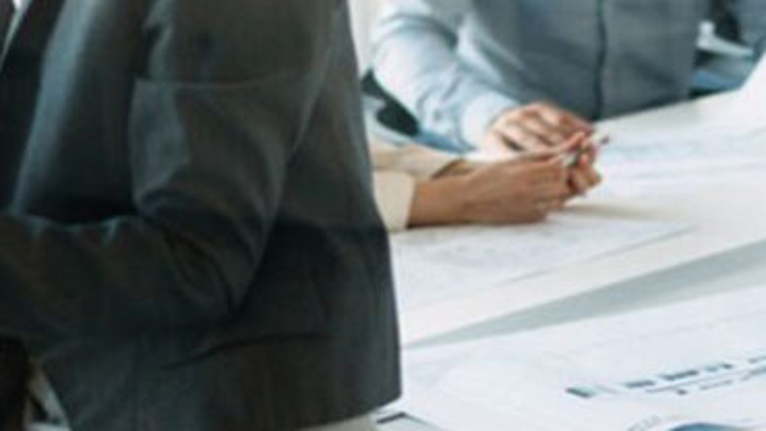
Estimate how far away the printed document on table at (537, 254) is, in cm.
197.1
